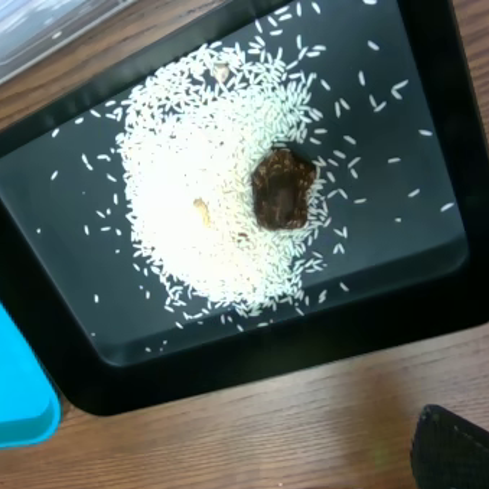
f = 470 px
Prompt: L/R offset to the black tray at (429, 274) from the tips (mm)? Return JSON. Use signs: + is right.
Response: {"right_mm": 137}

Prompt: In the direction the fingers point, how far is the black tray ahead of the jaws (mm)? Return JSON.
Response: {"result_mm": 167}

